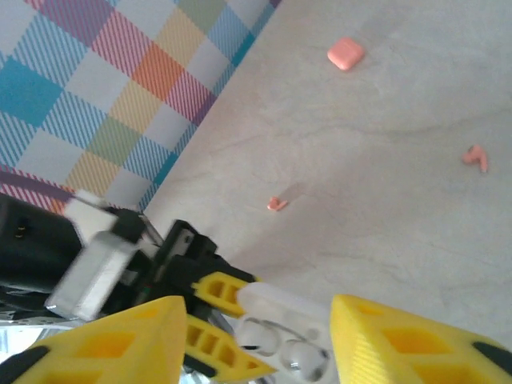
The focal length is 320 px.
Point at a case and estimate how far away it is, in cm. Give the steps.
Pixel: (280, 308)
Opposite edges: (276, 368), (302, 299)
Apparent size = √((302 - 276)² + (368 - 299)²) = 74 px
Actual size ≈ 3.9 cm
Depth = focal length · actual size / apparent size = 320 · 3.9 / 74 = 16.9 cm
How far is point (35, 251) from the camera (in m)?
0.205
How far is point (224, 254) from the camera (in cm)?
53.1
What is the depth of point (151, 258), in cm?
21.7
